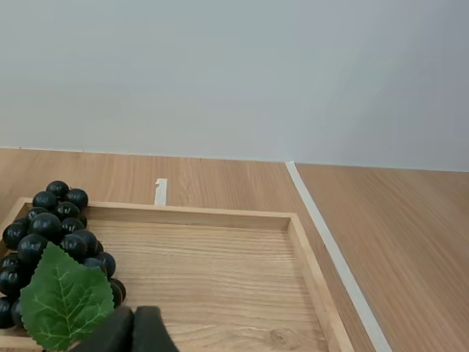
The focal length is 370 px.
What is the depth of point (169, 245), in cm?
32.8
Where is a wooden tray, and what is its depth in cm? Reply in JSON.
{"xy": [235, 282], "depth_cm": 29.7}
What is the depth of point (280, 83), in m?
0.431
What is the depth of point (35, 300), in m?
0.210
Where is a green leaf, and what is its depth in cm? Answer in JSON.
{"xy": [66, 299], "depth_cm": 22.0}
